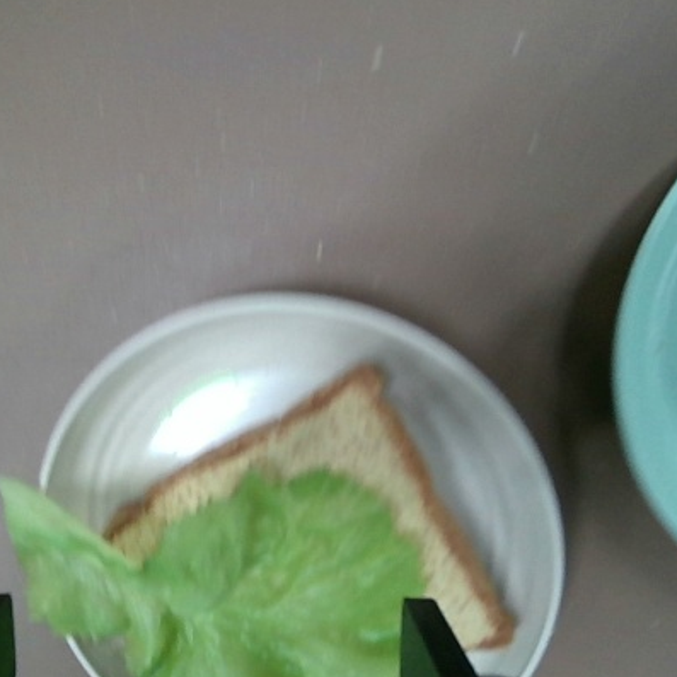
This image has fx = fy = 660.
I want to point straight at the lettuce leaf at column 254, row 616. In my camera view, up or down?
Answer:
down
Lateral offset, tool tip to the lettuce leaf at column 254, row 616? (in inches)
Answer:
right: 0.4 inches
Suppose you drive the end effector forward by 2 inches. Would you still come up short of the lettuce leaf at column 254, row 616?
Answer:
yes
